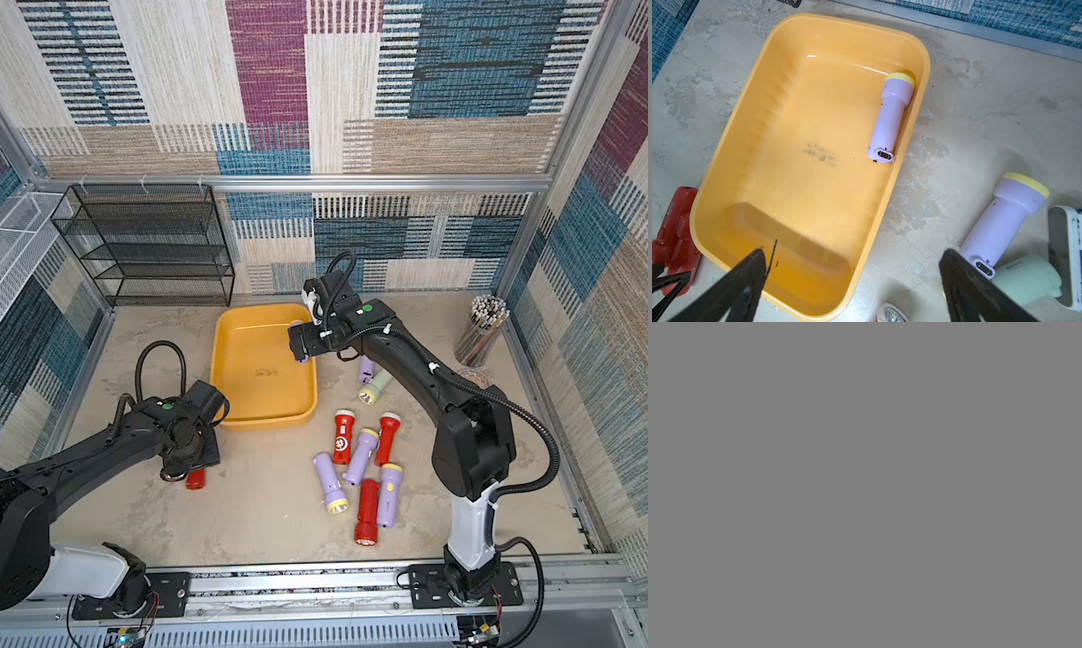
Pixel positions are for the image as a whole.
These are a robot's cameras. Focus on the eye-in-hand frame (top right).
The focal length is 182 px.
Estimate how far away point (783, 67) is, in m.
0.320
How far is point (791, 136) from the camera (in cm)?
32.8
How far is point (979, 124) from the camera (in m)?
0.271
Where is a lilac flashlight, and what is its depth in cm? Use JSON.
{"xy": [892, 111], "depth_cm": 26.6}
